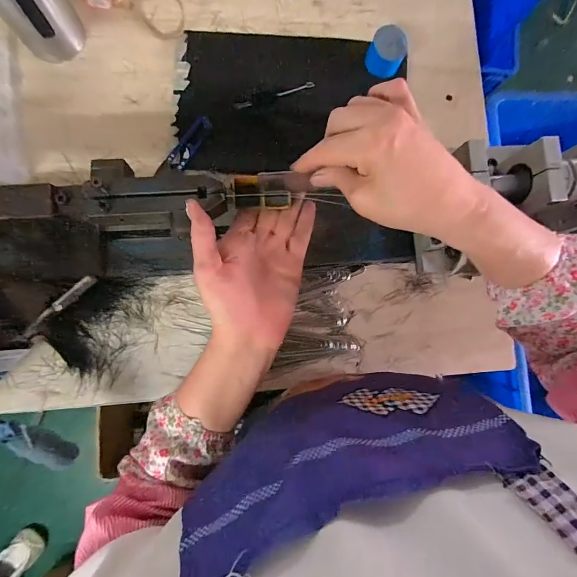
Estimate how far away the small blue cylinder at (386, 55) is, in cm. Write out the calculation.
Endpoints: (399, 27), (374, 76)
Actual size ≈ 7.8 cm
Size in pixels = √((399 − 374)² + (76 − 27)²) = 55 px
Focal length ≈ 330 px
Depth = focal length × actual size / size in pixels = 330 × 7.8 / 55 = 46.8 cm
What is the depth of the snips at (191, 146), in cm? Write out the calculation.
Endpoints: (207, 117), (172, 168)
Actual size ≈ 8.5 cm
Size in pixels = √((207 − 172)² + (168 − 117)²) = 62 px
Depth = focal length × actual size / size in pixels = 330 × 8.5 / 62 = 45.2 cm
